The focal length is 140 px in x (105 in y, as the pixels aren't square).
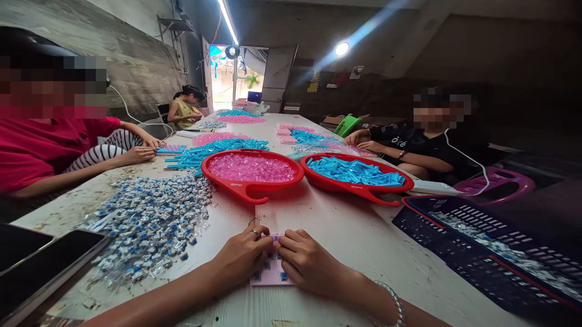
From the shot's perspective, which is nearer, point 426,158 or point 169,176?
point 169,176

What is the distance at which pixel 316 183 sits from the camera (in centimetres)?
53.6

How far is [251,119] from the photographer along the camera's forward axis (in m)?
1.430

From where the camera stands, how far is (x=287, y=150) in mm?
871

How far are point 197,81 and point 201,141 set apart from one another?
9.468ft

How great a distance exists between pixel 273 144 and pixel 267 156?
1.254 feet

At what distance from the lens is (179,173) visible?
1.445 feet

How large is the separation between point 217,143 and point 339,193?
23.39 inches

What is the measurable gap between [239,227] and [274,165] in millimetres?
294

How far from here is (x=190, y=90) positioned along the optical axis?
4.144 ft

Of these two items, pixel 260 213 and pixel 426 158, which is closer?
pixel 260 213

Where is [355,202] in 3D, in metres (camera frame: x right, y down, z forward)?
(0.196, 0.172, 0.556)

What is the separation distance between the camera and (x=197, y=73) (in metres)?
2.296

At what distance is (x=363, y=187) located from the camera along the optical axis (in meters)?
0.469

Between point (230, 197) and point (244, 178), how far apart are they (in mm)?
91

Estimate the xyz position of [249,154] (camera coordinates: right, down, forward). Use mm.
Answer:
(-162, -47, 544)

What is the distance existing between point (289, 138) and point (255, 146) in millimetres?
321

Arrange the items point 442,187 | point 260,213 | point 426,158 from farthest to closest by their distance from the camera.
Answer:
point 426,158, point 442,187, point 260,213

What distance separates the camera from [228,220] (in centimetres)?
33.8

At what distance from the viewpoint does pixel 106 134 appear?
0.492 meters

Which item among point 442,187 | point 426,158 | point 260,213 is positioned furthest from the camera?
point 426,158

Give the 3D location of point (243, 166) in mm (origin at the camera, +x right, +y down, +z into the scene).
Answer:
(-164, 16, 473)

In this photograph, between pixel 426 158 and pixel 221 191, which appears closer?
pixel 221 191
